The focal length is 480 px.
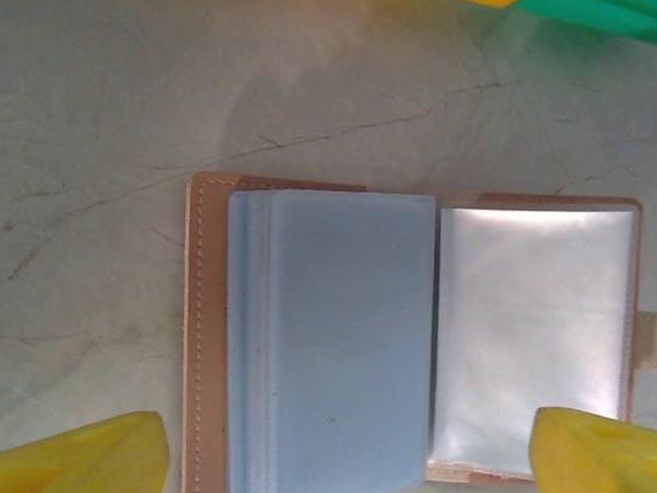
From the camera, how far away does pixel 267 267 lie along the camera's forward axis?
0.138 metres

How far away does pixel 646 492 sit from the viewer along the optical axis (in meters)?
0.059

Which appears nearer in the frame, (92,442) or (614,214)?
(92,442)

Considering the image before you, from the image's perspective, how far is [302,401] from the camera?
0.144m

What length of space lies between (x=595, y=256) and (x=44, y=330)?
159 millimetres

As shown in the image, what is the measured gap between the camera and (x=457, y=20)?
0.181 m

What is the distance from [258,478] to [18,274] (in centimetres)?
8.7

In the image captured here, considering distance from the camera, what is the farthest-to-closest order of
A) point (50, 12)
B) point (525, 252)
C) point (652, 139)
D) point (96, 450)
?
point (652, 139)
point (525, 252)
point (50, 12)
point (96, 450)

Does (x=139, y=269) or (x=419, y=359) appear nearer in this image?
(x=139, y=269)

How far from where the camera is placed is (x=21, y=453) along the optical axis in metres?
0.074

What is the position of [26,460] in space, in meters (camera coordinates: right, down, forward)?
(-0.045, 0.032, 0.072)

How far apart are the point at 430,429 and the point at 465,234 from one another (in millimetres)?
70

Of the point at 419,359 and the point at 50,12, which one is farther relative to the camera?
the point at 419,359

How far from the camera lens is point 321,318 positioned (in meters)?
0.145

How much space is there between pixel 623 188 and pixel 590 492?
0.636ft

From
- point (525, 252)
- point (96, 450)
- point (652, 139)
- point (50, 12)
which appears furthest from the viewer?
point (652, 139)

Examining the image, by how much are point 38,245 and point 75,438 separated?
6.6 centimetres

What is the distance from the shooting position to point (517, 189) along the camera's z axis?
7.70 inches

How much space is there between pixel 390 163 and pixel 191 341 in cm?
8.9

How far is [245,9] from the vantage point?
14.7 centimetres

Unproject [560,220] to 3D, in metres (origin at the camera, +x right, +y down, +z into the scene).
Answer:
(0.073, -0.008, 0.149)

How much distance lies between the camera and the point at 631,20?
0.175 metres

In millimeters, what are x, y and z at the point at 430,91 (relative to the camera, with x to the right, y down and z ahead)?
(38, -57, 176)
